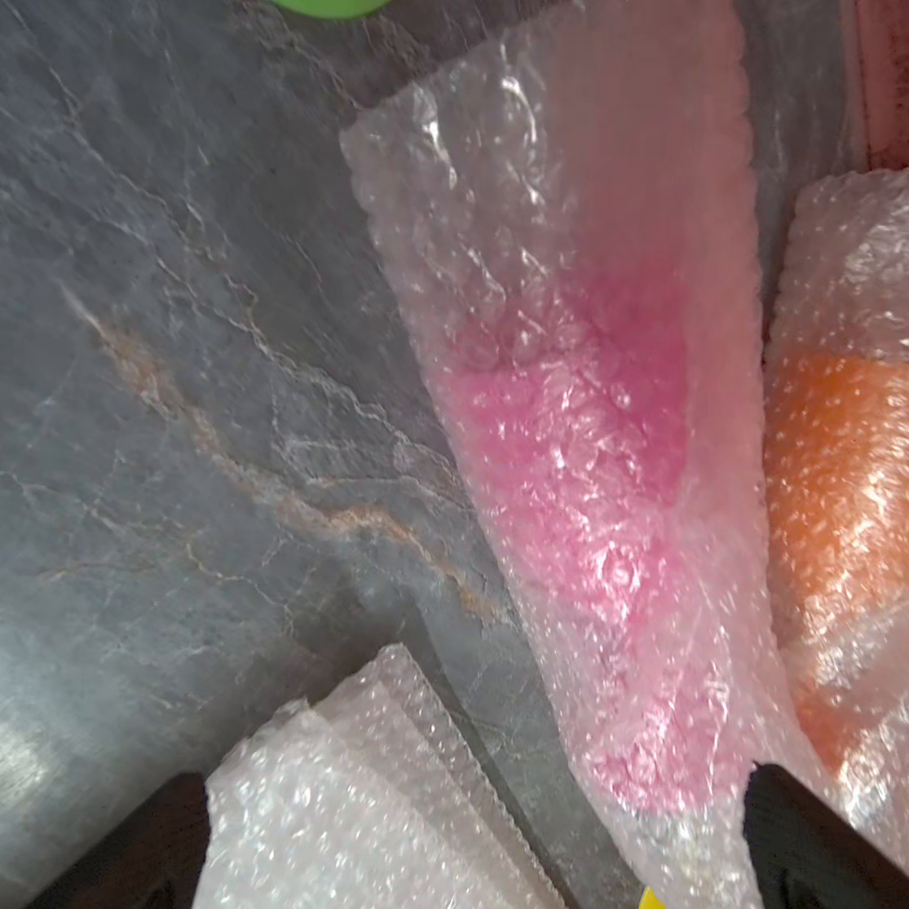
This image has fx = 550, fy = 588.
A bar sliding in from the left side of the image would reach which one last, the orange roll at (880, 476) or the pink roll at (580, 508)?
the orange roll

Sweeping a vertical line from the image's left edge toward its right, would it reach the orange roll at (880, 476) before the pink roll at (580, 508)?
no

